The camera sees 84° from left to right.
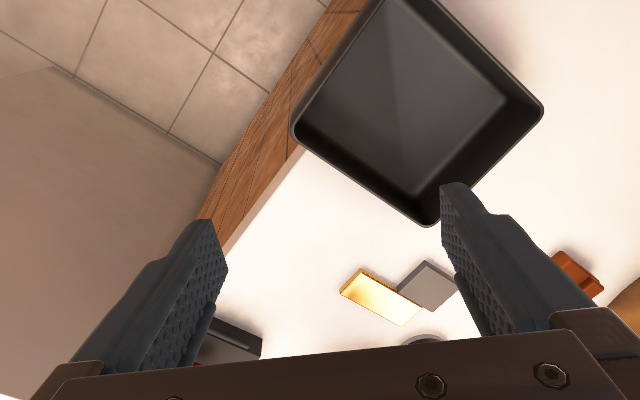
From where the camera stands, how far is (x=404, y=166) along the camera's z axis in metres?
0.307

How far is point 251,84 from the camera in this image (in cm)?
111.5

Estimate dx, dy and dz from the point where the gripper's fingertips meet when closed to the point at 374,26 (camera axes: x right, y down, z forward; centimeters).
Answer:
(3.6, -13.7, 10.1)

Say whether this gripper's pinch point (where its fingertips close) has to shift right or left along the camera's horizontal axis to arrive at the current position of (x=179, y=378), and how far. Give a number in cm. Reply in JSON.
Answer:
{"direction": "left", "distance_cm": 2.9}

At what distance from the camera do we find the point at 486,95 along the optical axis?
28.3 cm

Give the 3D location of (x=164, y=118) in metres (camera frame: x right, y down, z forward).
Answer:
(-0.501, -0.262, 1.147)

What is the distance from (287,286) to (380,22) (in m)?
0.254

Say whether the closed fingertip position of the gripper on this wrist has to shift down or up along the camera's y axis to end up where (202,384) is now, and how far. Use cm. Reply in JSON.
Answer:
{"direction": "down", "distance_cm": 2.0}

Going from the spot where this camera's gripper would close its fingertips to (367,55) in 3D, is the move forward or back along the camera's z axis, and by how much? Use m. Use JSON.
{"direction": "forward", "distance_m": 0.110}

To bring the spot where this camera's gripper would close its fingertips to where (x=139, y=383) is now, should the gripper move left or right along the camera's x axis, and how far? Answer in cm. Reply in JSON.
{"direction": "left", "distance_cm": 3.6}

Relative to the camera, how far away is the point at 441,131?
294mm

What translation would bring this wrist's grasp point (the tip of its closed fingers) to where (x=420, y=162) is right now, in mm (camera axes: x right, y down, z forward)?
(83, -45, 153)

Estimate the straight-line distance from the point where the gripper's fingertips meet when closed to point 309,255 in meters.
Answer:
0.200

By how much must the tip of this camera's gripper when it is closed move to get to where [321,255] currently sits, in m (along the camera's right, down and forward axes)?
(-0.002, 0.041, 0.196)

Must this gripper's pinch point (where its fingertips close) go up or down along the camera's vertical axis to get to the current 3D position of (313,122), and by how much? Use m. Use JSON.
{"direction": "up", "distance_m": 0.075}

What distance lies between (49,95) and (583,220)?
1.173 meters

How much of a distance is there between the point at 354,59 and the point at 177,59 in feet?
3.202

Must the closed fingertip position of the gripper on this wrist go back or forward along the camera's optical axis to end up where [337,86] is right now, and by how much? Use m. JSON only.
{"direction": "forward", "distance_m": 0.119}

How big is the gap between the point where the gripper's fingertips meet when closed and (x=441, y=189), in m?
0.050

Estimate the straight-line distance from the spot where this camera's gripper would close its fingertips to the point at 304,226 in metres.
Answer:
0.181
